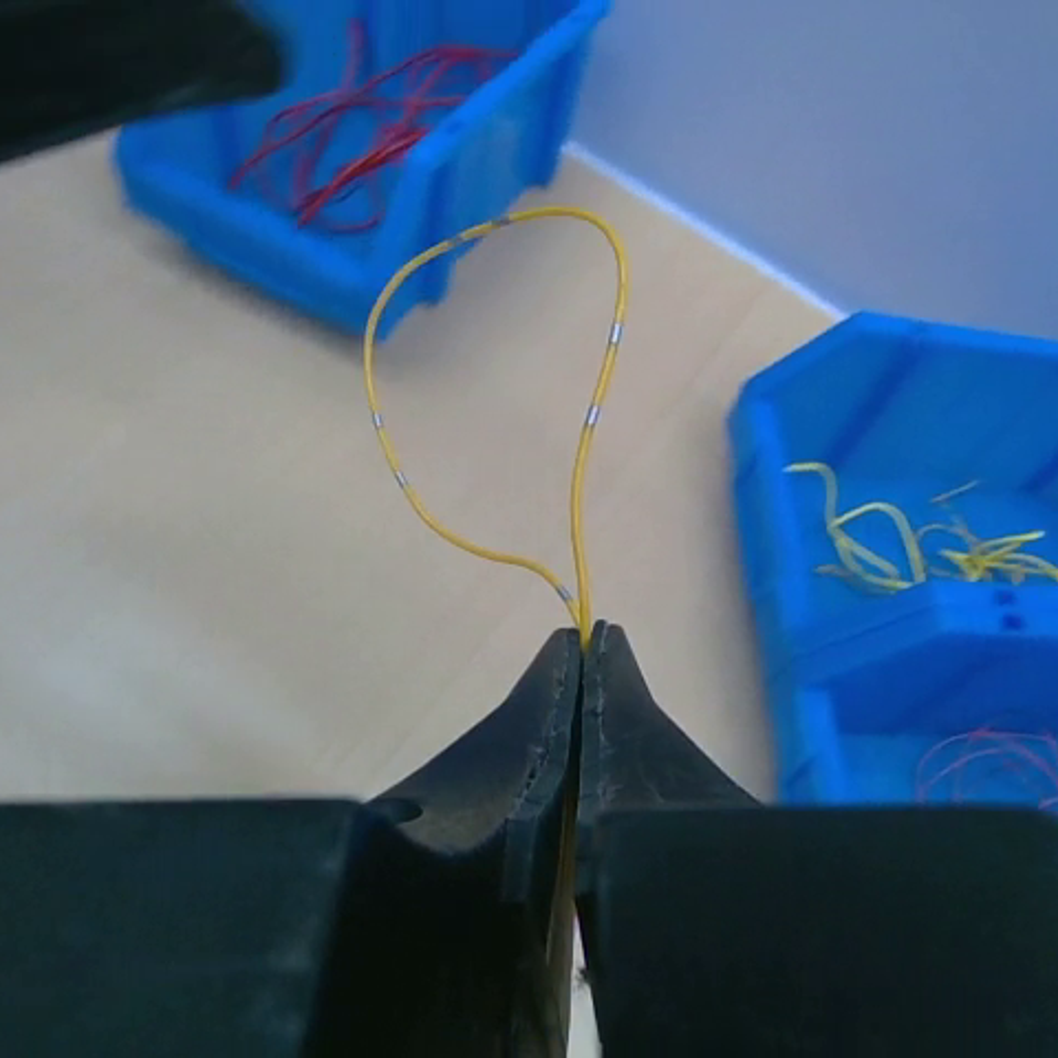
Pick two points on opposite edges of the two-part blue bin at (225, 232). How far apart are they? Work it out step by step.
Actual span: about 25.2 cm
Opposite edges: (117, 165), (556, 165)
Span in the image = 556 - 117 = 439 px
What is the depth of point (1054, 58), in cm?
42.5
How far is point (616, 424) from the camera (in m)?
0.480
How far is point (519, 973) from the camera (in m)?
0.059
